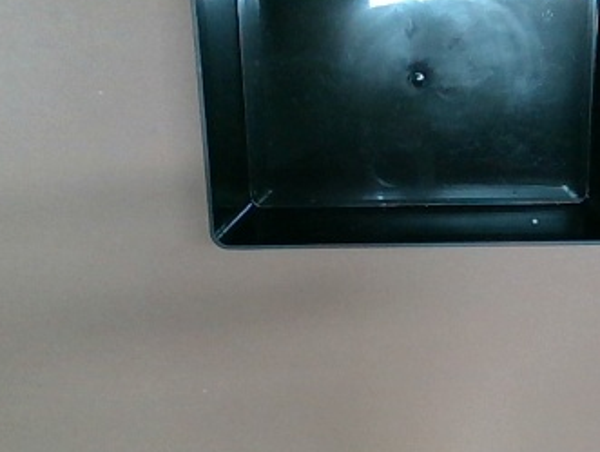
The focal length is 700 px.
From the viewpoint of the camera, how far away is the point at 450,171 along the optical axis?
61.4cm

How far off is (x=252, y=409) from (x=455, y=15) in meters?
0.415

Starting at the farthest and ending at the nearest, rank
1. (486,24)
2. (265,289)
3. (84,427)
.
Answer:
(84,427), (265,289), (486,24)

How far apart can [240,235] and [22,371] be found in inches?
11.69

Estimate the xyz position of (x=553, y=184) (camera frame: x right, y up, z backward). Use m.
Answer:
(0.226, 0.037, -0.600)

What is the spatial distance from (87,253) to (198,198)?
11.9cm

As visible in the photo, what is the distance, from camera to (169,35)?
629mm

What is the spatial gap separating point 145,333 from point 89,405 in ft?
0.327

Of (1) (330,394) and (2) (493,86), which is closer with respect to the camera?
(2) (493,86)

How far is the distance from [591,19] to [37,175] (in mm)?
509

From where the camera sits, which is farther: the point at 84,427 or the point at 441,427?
the point at 84,427

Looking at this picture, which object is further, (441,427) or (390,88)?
(441,427)

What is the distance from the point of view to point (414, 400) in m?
0.669

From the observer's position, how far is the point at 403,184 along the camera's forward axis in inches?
24.58

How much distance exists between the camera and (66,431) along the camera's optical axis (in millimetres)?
736

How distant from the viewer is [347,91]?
0.614 meters

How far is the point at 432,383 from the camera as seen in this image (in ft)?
2.174

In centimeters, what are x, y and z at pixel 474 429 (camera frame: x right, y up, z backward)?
(17.0, -19.9, -66.7)

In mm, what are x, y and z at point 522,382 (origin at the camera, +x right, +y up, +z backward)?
(213, -150, -647)

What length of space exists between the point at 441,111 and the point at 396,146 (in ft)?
0.164

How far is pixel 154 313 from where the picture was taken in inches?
27.22

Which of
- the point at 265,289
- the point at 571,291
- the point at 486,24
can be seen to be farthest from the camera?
the point at 265,289

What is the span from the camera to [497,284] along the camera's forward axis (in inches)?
24.80
